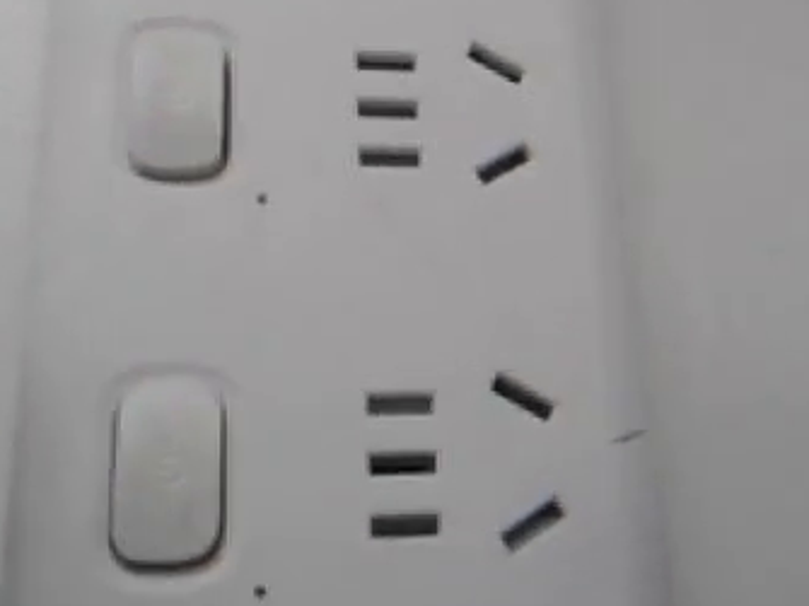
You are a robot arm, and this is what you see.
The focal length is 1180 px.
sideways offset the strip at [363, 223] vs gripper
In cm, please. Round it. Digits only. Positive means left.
1
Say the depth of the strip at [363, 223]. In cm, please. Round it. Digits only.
14
